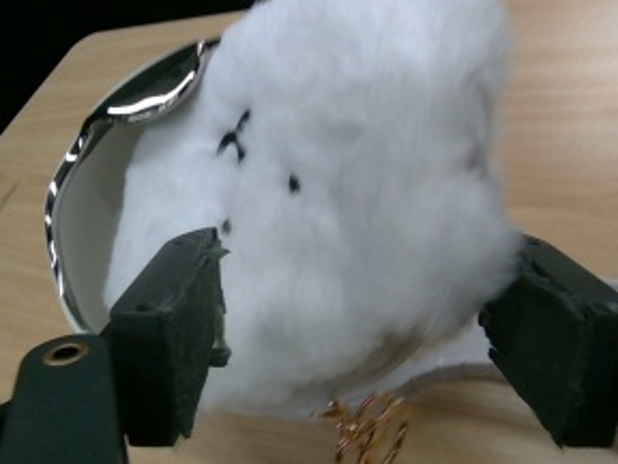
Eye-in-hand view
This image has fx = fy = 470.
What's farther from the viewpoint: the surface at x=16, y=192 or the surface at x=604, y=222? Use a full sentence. When the surface at x=16, y=192 and the surface at x=604, y=222 are compared by camera distance, the farther is the surface at x=16, y=192.
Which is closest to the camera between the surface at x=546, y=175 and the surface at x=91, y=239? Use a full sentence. Between the surface at x=546, y=175 and the surface at x=91, y=239, the one closer to the camera is the surface at x=91, y=239.
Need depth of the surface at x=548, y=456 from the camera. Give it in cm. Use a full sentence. Seen from the camera, the surface at x=548, y=456 lies at a depth of 16.1 cm.
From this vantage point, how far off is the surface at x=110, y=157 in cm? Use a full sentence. The image puts the surface at x=110, y=157 at a depth of 16.7 cm.
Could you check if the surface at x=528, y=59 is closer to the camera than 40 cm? yes
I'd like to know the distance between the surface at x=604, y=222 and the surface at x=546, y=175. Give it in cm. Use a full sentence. The straight-line distance between the surface at x=604, y=222 and the surface at x=546, y=175 is 3.5 cm.
